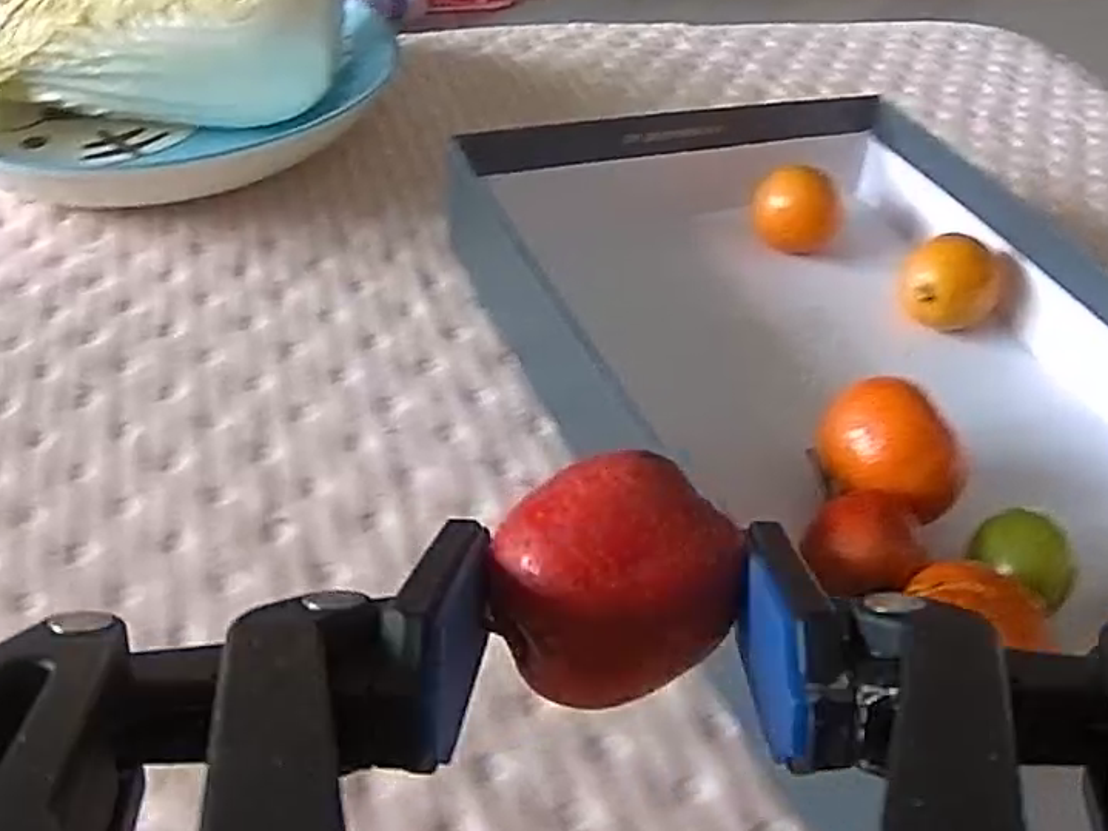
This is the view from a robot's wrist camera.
Of the red apple at (614, 569) and the cabbage at (211, 20), the smaller one in real life is the red apple.
Moving the cabbage at (211, 20) over to the tray at (657, 326) requires a horizontal shift in the frame to the right.
Horizontal move in the image needed to bring the cabbage at (211, 20) to the red apple at (614, 569): right.
